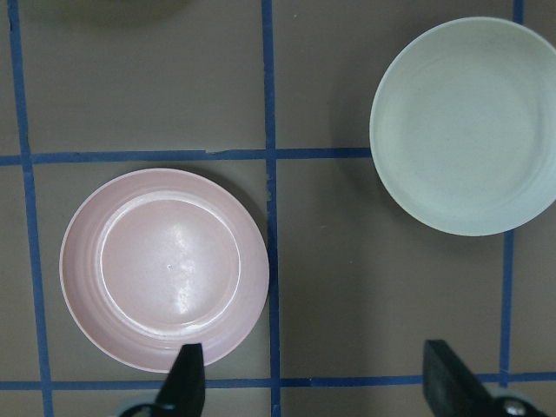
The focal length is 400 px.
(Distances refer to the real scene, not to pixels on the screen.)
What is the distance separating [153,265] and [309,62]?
240mm

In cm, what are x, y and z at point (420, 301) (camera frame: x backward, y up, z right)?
(-38.9, -8.9, 13.5)

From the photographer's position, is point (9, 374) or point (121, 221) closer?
point (121, 221)

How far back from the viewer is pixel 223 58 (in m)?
0.363

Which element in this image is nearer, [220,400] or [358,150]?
[358,150]

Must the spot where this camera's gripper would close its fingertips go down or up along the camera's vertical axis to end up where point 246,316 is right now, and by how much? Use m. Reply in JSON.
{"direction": "down", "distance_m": 0.046}

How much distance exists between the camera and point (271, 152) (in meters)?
0.374

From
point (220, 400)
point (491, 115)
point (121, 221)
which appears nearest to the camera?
point (491, 115)

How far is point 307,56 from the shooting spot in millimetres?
360

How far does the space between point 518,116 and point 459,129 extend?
5.0 cm

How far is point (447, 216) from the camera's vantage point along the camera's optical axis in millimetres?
375

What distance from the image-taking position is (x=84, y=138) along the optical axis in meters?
0.380

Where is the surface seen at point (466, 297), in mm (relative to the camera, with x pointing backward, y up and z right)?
(-386, -84, 179)

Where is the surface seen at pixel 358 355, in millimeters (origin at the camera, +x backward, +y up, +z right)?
(-399, -144, 77)

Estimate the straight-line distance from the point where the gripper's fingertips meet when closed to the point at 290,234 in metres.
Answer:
0.227

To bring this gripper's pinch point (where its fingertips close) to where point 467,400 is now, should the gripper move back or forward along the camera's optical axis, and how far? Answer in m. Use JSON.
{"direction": "back", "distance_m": 0.047}

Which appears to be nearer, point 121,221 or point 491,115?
point 491,115

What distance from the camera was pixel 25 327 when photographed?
41.1 centimetres

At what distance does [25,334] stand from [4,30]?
0.297 meters

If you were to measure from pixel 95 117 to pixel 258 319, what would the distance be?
0.247 metres

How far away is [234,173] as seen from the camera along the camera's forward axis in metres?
0.378

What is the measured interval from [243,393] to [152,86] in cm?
31.3

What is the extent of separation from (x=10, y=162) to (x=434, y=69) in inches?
15.94

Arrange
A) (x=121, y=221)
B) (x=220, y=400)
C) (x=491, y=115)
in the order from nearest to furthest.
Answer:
(x=491, y=115)
(x=121, y=221)
(x=220, y=400)

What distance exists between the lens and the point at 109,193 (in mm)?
383

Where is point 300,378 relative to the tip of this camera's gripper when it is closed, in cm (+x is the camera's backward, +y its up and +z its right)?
(-24.6, -11.2, 0.8)

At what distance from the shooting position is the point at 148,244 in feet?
1.273
